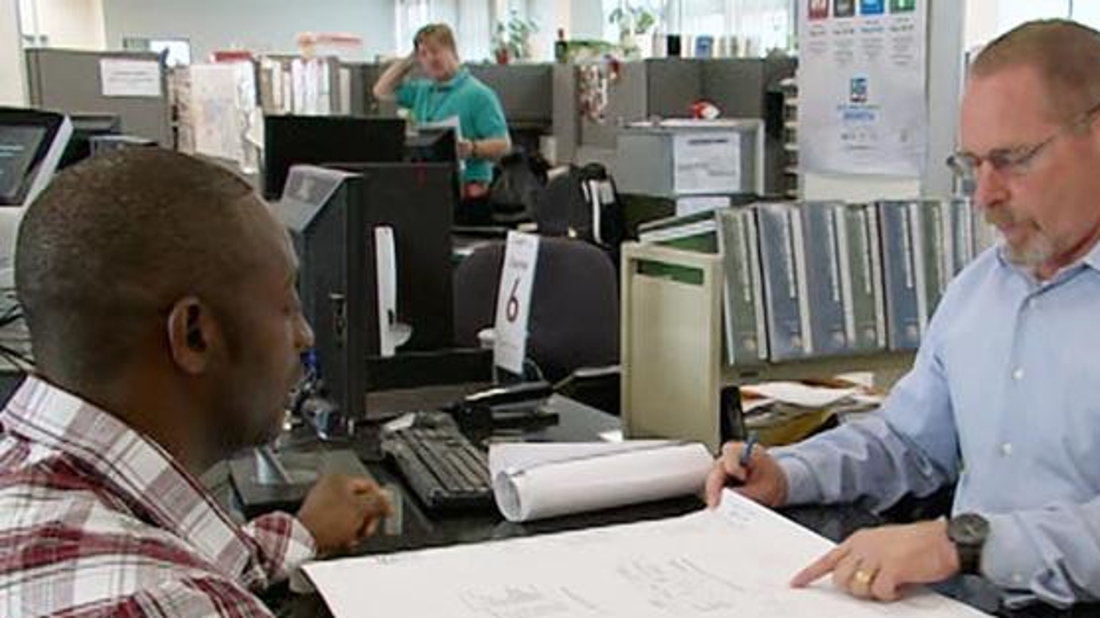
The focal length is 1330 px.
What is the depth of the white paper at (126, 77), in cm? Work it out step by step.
Endpoints: (99, 76), (162, 76)
Actual size ≈ 23.7 cm
Size in the image = 162 - 99 = 63 px
Distance from the camera = focal length · actual size / size in the image = 1330 · 23.7 / 63 = 500.3 cm
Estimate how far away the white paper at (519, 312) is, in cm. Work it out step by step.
Endpoints: (524, 231), (507, 373)
Actual size ≈ 22.9 cm
Size in the image = √((524 - 507)² + (373 - 231)²) = 143 px
Distance from the camera = focal length · actual size / size in the image = 1330 · 22.9 / 143 = 213.0 cm
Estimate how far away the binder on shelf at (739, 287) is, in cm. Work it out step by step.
Endpoints: (734, 207), (748, 366)
Actual size ≈ 22.1 cm
Size in the image = √((748 - 734)² + (366 - 207)²) = 160 px
Distance from the camera = focal length · actual size / size in the image = 1330 · 22.1 / 160 = 183.7 cm
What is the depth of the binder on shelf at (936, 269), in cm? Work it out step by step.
Endpoints: (925, 200), (932, 317)
Actual size ≈ 18.0 cm
Size in the image = √((932 - 925)² + (317 - 200)²) = 117 px
Distance from the camera = focal length · actual size / size in the image = 1330 · 18.0 / 117 = 204.6 cm
